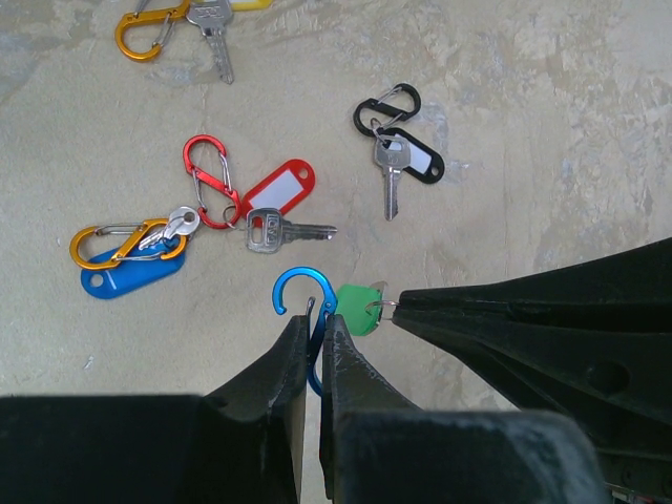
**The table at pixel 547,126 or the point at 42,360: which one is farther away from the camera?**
the table at pixel 547,126

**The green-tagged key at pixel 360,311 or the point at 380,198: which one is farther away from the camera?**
the point at 380,198

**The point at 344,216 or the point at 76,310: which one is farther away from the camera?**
the point at 344,216

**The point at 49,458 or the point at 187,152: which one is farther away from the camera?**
the point at 187,152

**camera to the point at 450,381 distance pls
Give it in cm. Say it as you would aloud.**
twenty-six centimetres

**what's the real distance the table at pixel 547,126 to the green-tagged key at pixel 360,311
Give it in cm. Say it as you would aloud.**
twenty-four centimetres

